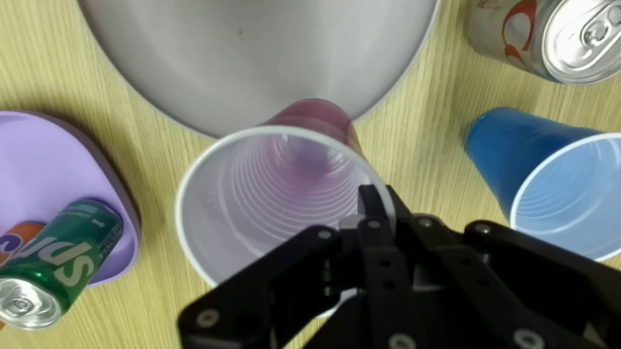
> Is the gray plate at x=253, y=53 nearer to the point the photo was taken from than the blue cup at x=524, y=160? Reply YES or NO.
NO.
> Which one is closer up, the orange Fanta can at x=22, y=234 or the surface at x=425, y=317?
The surface at x=425, y=317.
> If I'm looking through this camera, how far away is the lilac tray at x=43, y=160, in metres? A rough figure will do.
0.33 metres.
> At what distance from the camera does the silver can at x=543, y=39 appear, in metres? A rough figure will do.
0.19 metres.
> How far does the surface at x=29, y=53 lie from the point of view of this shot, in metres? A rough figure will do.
0.29 metres.
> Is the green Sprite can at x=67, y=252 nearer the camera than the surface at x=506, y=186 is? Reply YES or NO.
NO.
